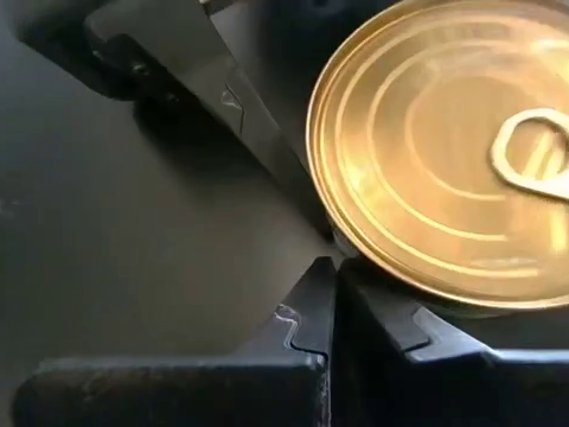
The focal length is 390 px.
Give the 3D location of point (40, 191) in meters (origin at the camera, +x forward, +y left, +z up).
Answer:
(0.150, 0.092, 0.008)

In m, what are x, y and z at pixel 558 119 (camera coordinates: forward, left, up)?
(0.090, -0.068, 0.023)

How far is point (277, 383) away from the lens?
0.110 feet

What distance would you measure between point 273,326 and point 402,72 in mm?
76

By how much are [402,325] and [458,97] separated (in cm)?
6.4

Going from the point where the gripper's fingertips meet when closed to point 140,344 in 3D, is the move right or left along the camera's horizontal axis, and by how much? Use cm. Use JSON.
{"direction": "left", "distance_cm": 6.1}

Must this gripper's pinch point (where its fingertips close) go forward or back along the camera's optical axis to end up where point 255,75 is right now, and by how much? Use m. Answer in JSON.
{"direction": "forward", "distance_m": 0.043}

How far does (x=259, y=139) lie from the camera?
0.117 metres

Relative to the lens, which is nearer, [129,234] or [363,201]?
[363,201]

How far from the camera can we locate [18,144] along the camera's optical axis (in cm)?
16.1

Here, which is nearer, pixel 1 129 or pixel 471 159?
pixel 471 159

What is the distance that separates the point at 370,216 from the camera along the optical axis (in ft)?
0.305

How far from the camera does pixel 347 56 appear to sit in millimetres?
106

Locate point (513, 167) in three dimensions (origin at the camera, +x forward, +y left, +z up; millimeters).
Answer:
(89, -55, 11)

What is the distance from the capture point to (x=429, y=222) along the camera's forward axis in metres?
0.090

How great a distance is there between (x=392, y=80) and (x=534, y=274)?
0.060 m

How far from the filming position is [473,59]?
9.9cm

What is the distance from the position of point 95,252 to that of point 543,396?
0.135 m

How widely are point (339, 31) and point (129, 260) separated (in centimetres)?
11.7

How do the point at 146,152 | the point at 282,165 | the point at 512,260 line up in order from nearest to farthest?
the point at 512,260
the point at 282,165
the point at 146,152

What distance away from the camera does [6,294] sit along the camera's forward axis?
0.448 feet

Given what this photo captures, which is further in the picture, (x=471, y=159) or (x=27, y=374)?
(x=27, y=374)

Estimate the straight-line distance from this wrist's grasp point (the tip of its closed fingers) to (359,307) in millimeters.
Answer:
29

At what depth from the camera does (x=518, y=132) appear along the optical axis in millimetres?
92

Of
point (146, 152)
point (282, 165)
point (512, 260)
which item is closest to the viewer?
point (512, 260)

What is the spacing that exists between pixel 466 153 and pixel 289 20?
0.101 m

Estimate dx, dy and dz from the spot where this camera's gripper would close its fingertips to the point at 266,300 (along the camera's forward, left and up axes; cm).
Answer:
(1.0, 2.3, -0.8)
